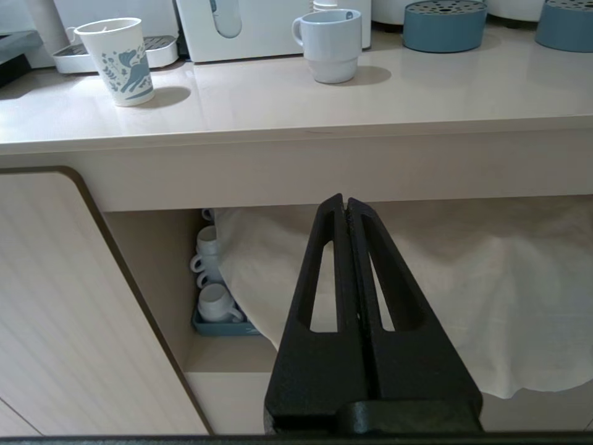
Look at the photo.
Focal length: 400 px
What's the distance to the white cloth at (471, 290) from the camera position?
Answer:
approx. 0.695 metres
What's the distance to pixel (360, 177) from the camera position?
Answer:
approx. 0.474 metres
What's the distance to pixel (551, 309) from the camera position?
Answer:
approx. 0.700 metres
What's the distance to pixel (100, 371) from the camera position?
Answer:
approx. 0.766 metres
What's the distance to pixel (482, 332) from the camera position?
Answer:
approx. 0.709 metres
